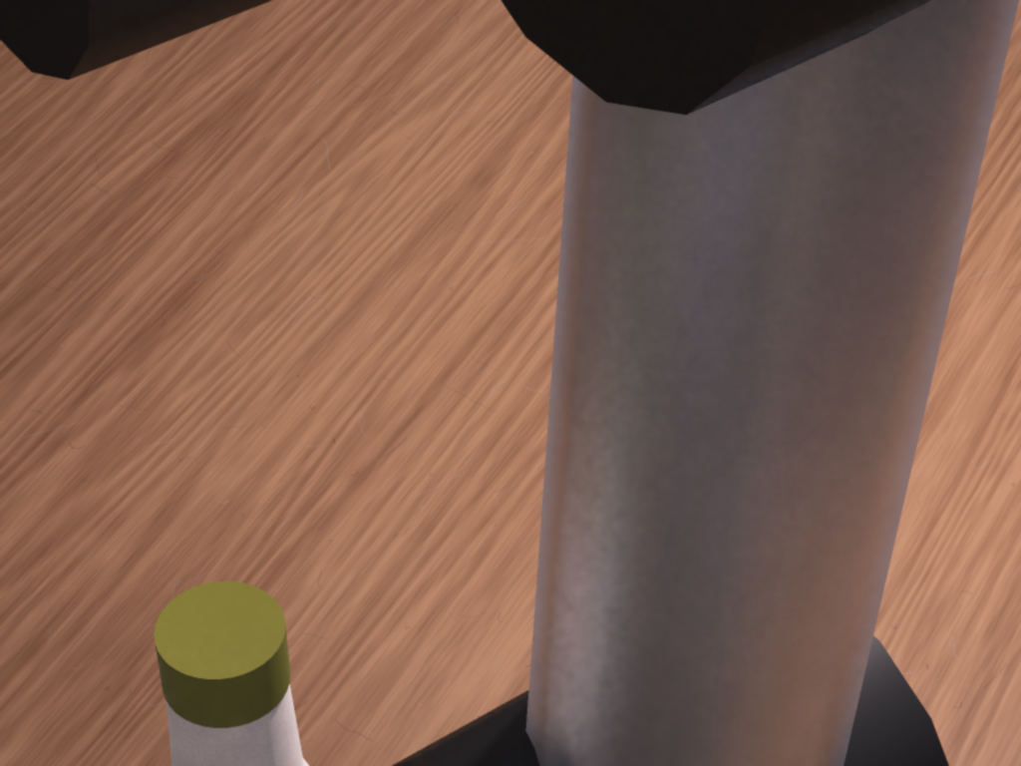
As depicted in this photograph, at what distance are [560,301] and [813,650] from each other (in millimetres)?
100

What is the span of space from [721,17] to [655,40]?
0.068ft

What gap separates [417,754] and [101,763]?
0.729 ft

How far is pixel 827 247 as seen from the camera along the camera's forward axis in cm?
46.0

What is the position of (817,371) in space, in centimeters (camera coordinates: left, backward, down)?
(-5.9, -48.3, -0.2)

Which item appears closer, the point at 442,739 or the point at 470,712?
the point at 442,739

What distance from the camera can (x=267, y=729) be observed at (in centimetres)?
58.2

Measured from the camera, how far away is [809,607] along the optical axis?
541 millimetres

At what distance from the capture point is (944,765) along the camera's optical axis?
2.121 ft

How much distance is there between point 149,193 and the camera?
3.499 feet

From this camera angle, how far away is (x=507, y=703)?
667 mm

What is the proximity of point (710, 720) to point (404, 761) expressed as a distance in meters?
0.11

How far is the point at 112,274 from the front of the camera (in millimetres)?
1027

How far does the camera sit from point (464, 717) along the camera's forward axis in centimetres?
85.3

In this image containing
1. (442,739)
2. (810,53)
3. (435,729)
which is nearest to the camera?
(810,53)

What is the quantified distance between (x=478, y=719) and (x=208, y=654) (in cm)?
11.5

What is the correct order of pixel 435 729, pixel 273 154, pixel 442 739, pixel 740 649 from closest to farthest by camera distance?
pixel 740 649, pixel 442 739, pixel 435 729, pixel 273 154

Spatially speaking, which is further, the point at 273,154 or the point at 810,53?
the point at 273,154

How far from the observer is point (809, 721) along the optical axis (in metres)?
0.57

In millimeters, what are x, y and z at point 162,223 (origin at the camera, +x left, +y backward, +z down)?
(146, -1051, -67)

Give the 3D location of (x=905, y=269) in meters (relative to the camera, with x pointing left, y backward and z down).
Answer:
(-0.074, -0.473, -0.021)

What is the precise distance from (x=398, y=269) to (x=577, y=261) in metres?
0.53

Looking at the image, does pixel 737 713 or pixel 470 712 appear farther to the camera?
pixel 470 712
